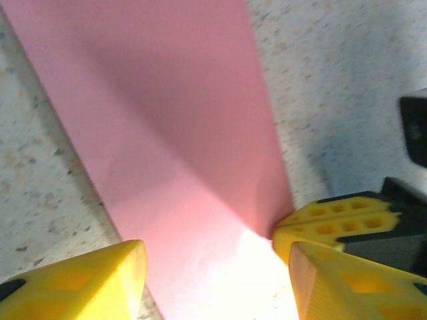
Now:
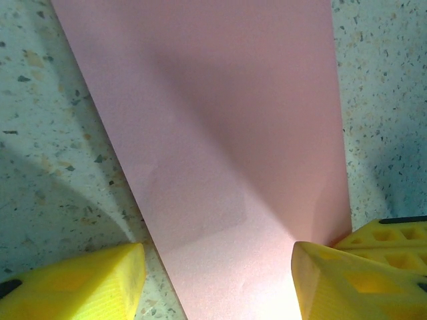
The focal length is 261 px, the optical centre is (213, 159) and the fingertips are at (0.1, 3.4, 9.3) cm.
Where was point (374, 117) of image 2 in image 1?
[303, 113]
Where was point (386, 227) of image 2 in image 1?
[319, 204]
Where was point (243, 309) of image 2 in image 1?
[200, 283]
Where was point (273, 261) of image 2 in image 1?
[223, 238]
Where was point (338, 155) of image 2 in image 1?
[274, 145]
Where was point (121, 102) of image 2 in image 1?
[75, 104]
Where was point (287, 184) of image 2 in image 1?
[230, 171]
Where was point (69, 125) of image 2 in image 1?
[30, 124]
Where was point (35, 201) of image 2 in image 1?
[1, 189]
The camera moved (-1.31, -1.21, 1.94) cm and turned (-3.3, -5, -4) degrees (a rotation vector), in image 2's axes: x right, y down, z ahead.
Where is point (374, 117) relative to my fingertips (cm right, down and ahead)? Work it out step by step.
Match in image 1: (303, 113)
Lens distortion: small
With the camera's turn undone = (303, 113) rotated by (3.3, 5, 4) degrees = (334, 103)
Parallax in x = 334 - 374 = -40 px
Pixels from centre = 334 - 213 = 121 px
Depth = (focal length * move right - pixels from centre * move ahead) / parallax = (261 * (-1.31) - 121 * 1.94) / (-40) = (-341.91 - 234.74) / (-40) = -576.65 / (-40) = 14.4 cm
Right of the camera = (x - centre x) * depth / focal length = (374 - 213) * 14.4 / 261 = 8.9 cm
Down from the camera = (y - centre y) * depth / focal length = (117 - 159) * 14.4 / 261 = -2.3 cm
Offset = (right, down, depth) - fingertips = (8.9, -2.3, 14.4) - (0.1, 3.4, 9.3) = (8.8, -5.7, 5.1) cm
Between the fingers? no
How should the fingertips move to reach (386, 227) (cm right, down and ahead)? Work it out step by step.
Match in image 1: (319, 204)
Lens distortion: small
With the camera's turn undone = (319, 204) rotated by (3.3, 5, 4) degrees = (342, 198)
Parallax in x = 342 - 386 = -44 px
Pixels from centre = 342 - 213 = 129 px
Depth = (focal length * move right - pixels from centre * move ahead) / parallax = (261 * (-1.31) - 129 * 1.94) / (-44) = (-341.91 - 250.26) / (-44) = -592.17 / (-44) = 13.5 cm
Right of the camera ~ 9.1 cm
Down from the camera ~ 3.6 cm
Offset = (right, down, depth) - fingertips = (9.1, 3.6, 13.5) - (0.1, 3.4, 9.3) = (9.0, 0.2, 4.2) cm
Between the fingers? no
